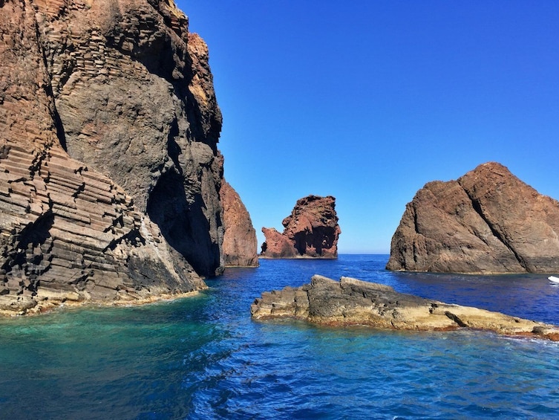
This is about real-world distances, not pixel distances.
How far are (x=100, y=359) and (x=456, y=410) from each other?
12.2 metres

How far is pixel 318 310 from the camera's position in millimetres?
23059

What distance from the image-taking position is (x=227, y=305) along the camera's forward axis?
2983 centimetres

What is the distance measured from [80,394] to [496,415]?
38.5 feet

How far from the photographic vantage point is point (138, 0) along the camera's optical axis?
33.9 m

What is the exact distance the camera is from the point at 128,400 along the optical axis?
10.6 meters

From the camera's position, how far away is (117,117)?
33.0m

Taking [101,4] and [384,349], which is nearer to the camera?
[384,349]

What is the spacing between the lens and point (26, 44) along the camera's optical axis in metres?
27.2

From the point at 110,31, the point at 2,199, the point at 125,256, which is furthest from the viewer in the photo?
the point at 110,31

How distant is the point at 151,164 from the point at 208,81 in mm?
30861

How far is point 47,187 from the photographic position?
2457 centimetres

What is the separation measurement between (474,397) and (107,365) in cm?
1234

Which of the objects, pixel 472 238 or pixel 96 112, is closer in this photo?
pixel 96 112

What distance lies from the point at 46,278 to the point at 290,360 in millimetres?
17150

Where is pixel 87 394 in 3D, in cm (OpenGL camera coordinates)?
(-551, -528, -1079)

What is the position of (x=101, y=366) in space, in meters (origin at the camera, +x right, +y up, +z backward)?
(-6.23, -5.48, -13.17)

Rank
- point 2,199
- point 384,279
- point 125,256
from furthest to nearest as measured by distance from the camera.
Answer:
point 384,279 → point 125,256 → point 2,199

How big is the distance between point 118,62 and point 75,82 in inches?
170

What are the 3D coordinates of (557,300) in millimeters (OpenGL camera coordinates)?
(24897, -8104, -33332)

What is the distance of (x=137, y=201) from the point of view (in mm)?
32725

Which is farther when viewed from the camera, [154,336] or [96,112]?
[96,112]

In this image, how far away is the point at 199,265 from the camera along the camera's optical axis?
5071 cm
